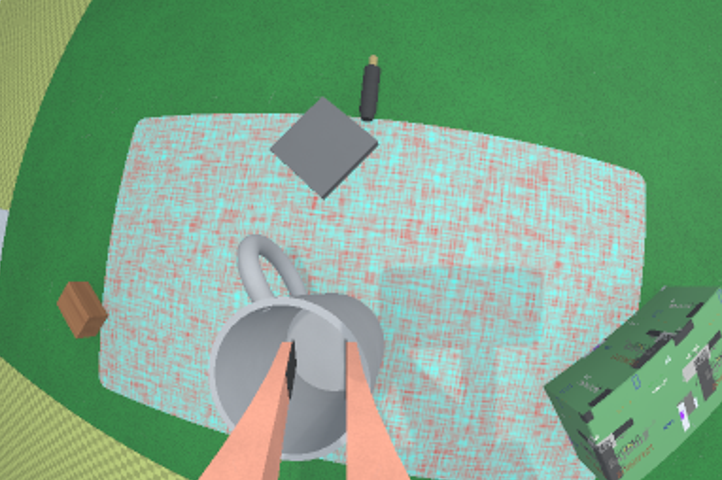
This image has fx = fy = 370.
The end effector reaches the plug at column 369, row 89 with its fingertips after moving 2.4 cm to the right, 9.3 cm up and 15.0 cm forward.
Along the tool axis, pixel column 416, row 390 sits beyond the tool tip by 6.5 cm.
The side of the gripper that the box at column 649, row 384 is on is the right.
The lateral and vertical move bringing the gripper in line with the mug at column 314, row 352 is 1.1 cm to the left and 6.4 cm down.
